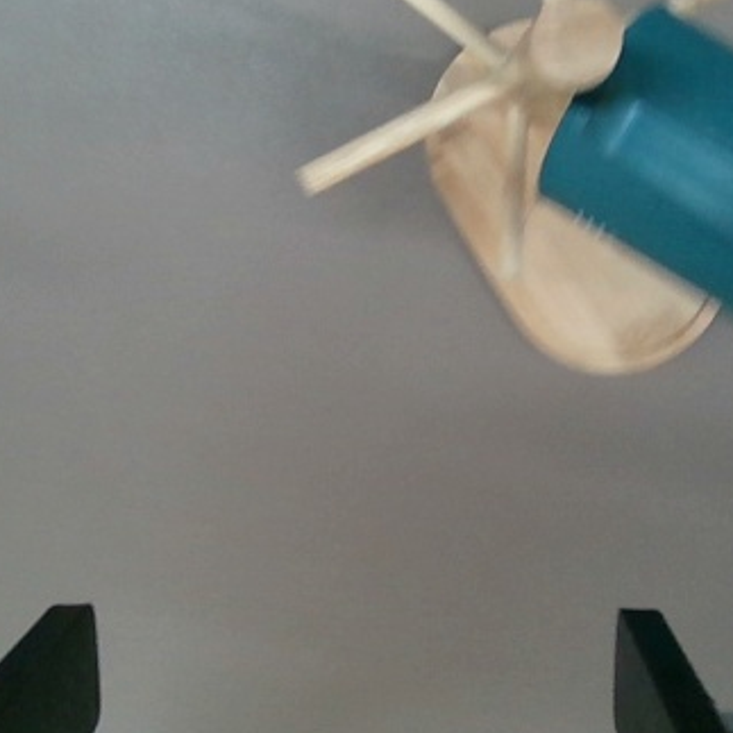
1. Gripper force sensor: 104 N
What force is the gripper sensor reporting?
The gripper force sensor is reporting 104 N.
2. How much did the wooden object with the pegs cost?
I can't tell its price from the photo.
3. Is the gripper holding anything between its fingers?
No, nothing is between them.
4. What is the depth gap between the gripper fingertips and the point at [713, 194], along the approach direction only? Reply in plain English.
Close to 105 millimetres.
5. Give the lateral move that would center the gripper on the point at [713, 194]. Reply in plain English.
100 millimetres right, more or less.
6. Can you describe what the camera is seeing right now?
The view shows a mostly bare grey surface, with two dark gripper fingers at the bottom corners. At the upper right there is a light wooden piece with a rounded outline, a wooden rack-like object with several thin pegs, and a teal object partly cut off by the edge. The picture is a little blurry.
